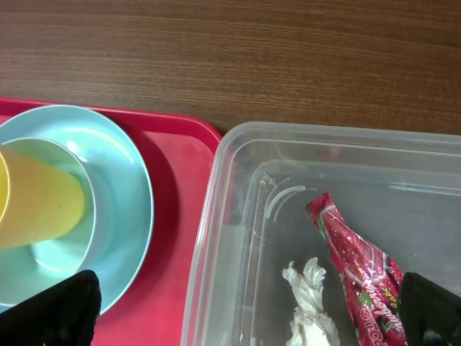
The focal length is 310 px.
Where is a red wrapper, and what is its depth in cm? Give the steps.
Location: (370, 272)
Edges: (341, 278), (391, 259)
Apparent size = √((391 - 341)² + (278 - 259)²) = 53 px
Real size ≈ 3.6 cm
Distance from the camera = focal length × real size / apparent size = 310 × 3.6 / 53 = 21.1 cm
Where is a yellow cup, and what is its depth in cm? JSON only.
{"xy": [13, 198], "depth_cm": 17.9}
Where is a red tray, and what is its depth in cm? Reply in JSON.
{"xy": [176, 139], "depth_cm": 26.4}
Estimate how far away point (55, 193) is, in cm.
21.7
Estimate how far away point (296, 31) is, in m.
0.268
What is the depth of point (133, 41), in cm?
28.9
